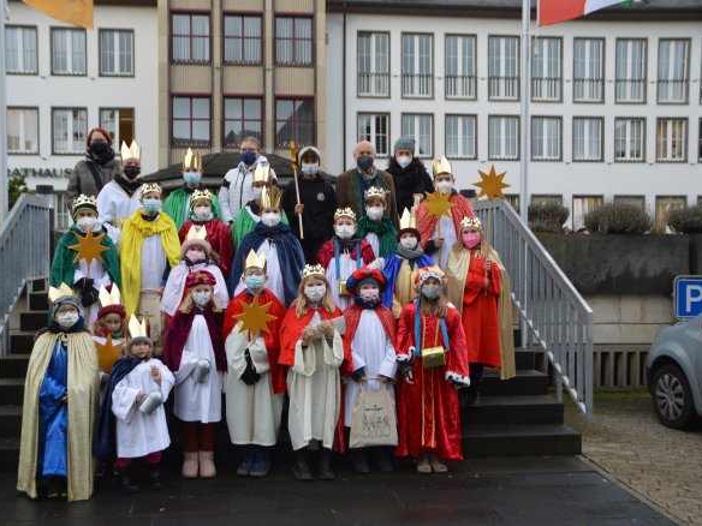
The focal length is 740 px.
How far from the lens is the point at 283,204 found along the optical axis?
803cm

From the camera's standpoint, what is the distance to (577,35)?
103 ft

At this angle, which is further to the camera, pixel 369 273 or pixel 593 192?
pixel 593 192

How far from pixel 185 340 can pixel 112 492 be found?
136cm

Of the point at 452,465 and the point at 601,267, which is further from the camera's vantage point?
the point at 601,267

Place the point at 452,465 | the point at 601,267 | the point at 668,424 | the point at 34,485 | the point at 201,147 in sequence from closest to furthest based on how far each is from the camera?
the point at 34,485
the point at 452,465
the point at 668,424
the point at 601,267
the point at 201,147

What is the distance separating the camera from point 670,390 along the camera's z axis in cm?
869

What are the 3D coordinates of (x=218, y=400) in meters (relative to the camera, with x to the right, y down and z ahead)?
(-1.14, 1.18, 6.29)

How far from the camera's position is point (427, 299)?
6.56 m

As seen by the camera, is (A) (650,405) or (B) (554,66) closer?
(A) (650,405)

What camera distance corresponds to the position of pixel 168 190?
1150cm

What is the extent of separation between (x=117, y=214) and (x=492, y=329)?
4.17 m

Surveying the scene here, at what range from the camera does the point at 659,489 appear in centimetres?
644

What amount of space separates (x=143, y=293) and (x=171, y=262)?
1.36 ft

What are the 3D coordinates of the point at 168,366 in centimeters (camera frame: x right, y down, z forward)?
(-155, 89, 623)

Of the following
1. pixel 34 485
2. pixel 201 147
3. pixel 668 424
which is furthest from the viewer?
pixel 201 147

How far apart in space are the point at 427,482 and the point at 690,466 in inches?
106

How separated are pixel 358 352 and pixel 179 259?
6.64 ft

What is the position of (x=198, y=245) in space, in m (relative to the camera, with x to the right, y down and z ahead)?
(-1.37, -0.16, 6.59)

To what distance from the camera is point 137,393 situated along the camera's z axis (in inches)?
226

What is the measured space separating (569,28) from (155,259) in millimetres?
28371

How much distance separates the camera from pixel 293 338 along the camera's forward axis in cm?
625

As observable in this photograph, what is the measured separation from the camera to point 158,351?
617 cm
